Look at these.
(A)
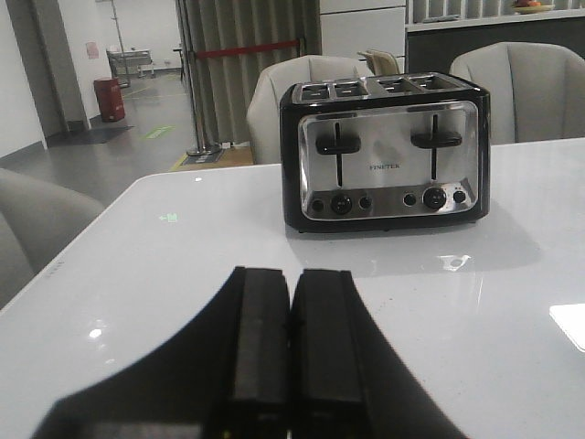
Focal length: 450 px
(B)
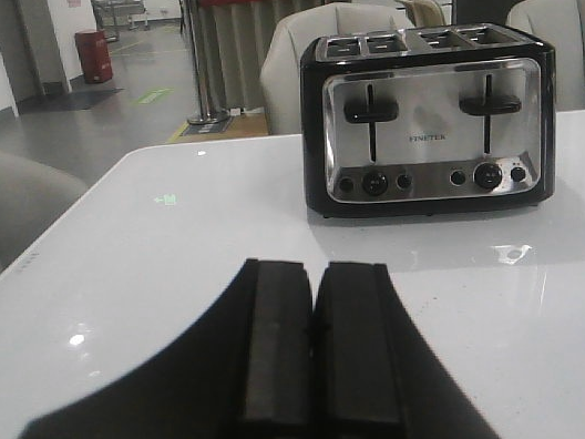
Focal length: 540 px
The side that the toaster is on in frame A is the right.
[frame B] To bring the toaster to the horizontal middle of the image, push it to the left.
